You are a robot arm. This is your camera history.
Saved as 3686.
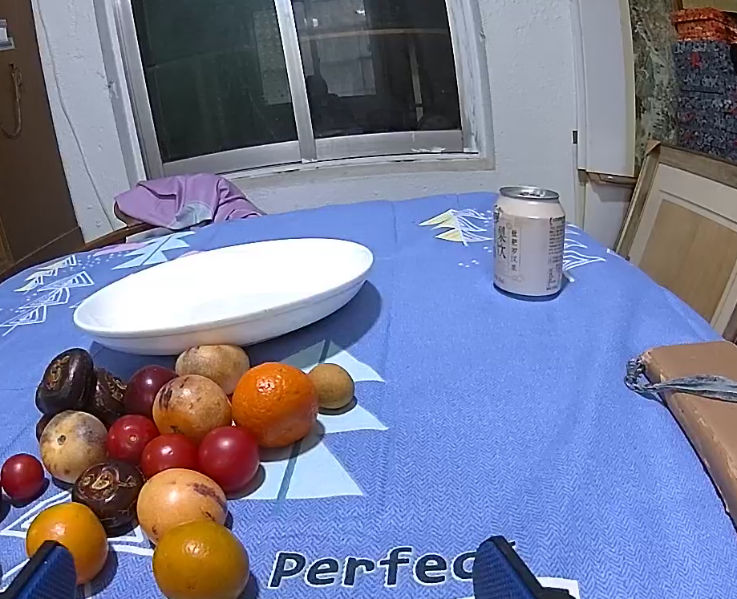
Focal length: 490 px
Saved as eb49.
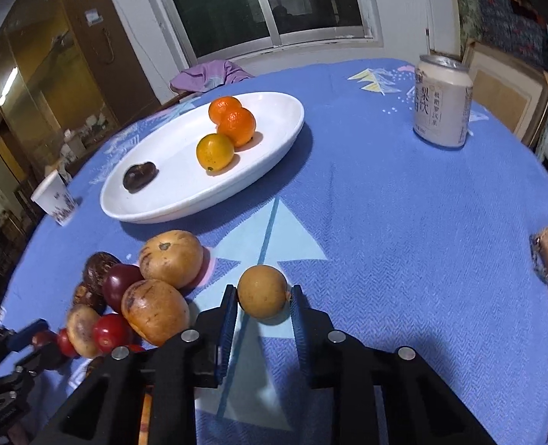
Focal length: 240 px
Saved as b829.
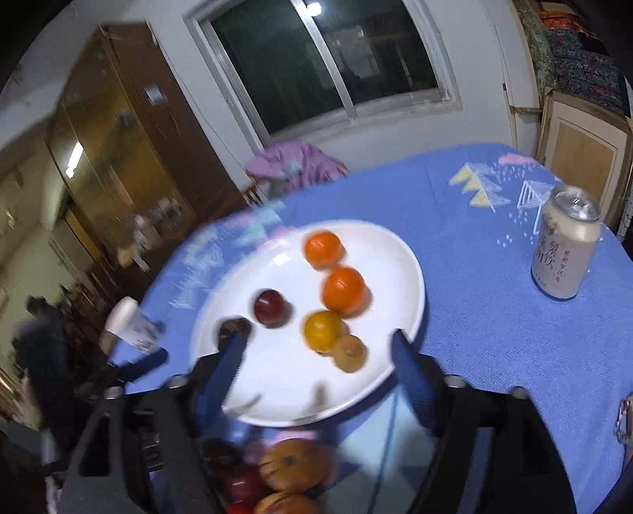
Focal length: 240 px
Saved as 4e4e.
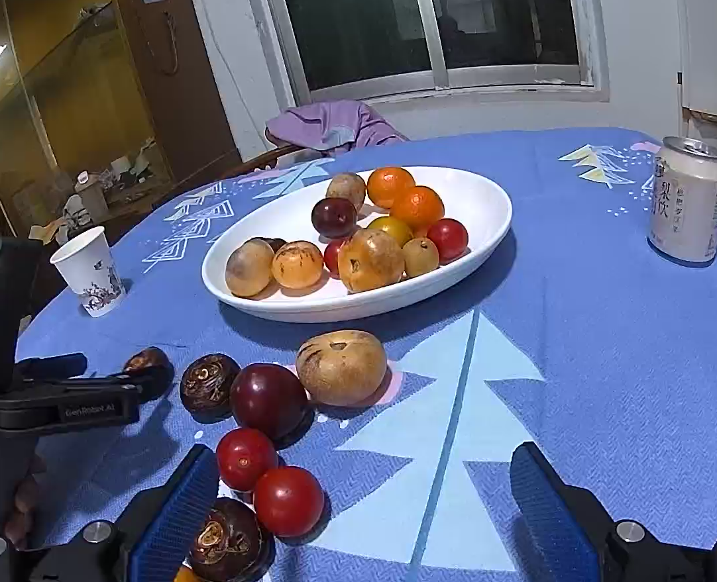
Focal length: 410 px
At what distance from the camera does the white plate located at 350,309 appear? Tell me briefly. Looks like 23.8 cm.
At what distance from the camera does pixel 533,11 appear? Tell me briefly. Looks like 110.5 cm.
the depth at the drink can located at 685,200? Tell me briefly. The drink can located at 685,200 sits about 22.3 cm away.
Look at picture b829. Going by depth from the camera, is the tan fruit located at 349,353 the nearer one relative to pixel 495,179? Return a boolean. true
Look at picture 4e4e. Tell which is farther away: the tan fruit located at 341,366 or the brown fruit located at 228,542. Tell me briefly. The more distant is the tan fruit.
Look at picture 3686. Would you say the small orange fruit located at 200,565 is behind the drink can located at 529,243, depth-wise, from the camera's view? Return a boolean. false
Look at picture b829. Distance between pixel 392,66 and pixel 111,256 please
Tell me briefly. 239.7 cm
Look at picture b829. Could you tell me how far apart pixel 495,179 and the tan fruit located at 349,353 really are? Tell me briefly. Approximately 35.0 cm.
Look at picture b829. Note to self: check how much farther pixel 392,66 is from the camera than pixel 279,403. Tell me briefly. Depth difference is 71.3 cm.
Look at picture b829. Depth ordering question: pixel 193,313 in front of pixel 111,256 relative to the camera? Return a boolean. true
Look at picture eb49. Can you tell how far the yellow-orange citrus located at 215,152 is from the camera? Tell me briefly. 21.1 cm from the camera.
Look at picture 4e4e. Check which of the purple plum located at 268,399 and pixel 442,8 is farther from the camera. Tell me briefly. It would be pixel 442,8.
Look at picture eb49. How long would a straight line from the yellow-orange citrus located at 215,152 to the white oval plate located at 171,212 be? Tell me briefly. About 7.6 cm, straight-line.
